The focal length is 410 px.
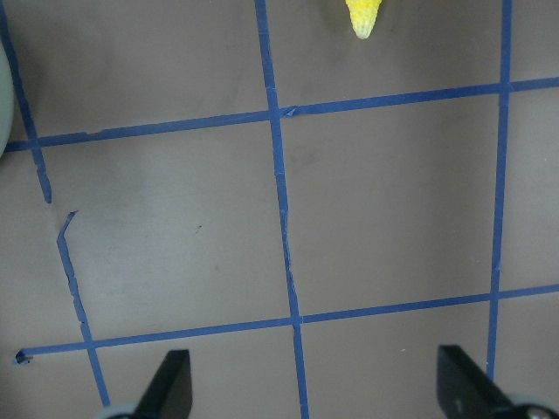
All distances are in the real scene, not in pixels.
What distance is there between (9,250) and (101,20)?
0.869 ft

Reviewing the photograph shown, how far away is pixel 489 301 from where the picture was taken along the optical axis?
48.8cm

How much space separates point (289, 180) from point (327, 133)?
0.209 feet

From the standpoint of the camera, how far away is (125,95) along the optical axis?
1.317 feet

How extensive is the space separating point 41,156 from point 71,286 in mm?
148

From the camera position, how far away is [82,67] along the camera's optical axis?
392 mm

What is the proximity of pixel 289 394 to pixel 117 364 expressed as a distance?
8.49 inches

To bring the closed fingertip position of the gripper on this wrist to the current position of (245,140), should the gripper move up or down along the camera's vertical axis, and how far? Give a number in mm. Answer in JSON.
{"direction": "up", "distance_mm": 130}

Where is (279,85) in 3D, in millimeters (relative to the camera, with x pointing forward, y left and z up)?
(405, 2, 126)

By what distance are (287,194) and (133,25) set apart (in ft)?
0.731

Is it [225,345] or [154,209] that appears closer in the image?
[154,209]

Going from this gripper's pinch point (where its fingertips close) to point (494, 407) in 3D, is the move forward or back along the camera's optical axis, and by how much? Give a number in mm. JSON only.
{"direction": "back", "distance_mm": 51}

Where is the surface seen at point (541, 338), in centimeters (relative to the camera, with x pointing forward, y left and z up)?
(50.7, -32.9, -16.0)

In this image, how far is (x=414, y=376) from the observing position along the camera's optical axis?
0.515 metres

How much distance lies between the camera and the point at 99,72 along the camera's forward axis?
0.394m

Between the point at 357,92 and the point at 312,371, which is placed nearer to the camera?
the point at 357,92

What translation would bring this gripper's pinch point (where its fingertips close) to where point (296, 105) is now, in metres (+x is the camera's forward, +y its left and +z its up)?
(0.251, -0.004, 0.165)

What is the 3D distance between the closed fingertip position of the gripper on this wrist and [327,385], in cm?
39.1

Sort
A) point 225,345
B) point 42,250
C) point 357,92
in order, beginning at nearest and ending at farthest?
1. point 357,92
2. point 42,250
3. point 225,345

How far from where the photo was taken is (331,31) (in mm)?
393

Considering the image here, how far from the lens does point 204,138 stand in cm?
41.7

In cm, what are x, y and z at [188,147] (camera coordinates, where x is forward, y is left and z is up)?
(42.0, 9.6, 6.5)

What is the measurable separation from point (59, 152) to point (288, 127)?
236mm

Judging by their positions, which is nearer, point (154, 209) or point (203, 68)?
point (203, 68)

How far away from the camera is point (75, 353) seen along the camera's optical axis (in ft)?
1.585

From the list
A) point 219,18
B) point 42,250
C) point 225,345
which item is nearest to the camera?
point 219,18

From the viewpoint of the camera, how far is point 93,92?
15.71 inches
